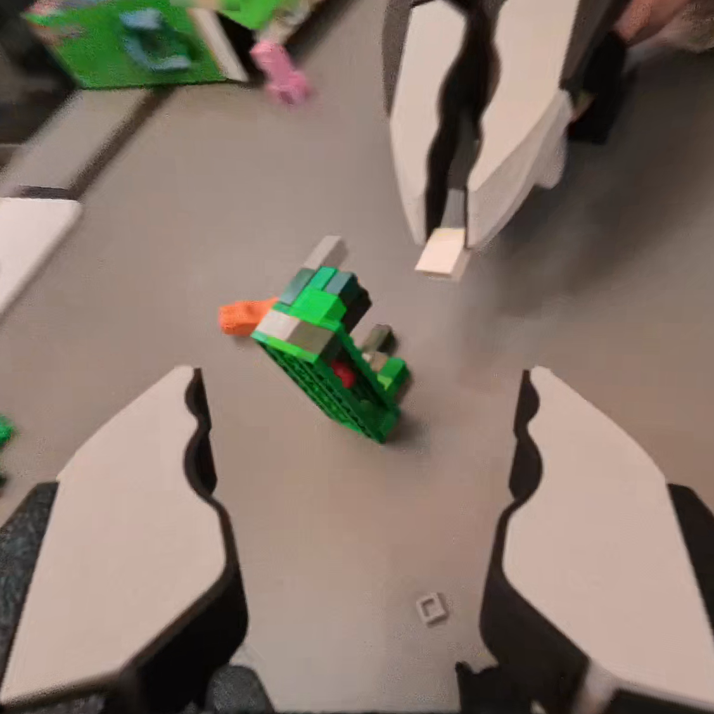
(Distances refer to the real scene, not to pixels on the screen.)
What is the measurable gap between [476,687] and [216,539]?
11.9 centimetres

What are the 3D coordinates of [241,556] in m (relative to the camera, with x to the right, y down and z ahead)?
(-0.048, 0.085, 0.207)

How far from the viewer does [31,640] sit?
0.199 feet

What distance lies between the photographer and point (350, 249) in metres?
0.289

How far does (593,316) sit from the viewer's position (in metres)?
0.208

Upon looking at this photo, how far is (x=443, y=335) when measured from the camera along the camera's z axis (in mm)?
231

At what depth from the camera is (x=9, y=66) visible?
3250 millimetres

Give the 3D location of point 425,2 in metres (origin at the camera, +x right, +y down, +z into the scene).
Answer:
(0.027, -0.136, 0.213)

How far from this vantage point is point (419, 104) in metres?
0.208

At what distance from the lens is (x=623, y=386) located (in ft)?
0.613

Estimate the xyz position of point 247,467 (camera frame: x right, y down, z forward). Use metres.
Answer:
(-0.050, 0.053, 0.232)

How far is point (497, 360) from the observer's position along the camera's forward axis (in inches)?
8.42

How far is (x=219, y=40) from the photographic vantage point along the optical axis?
42.2 cm
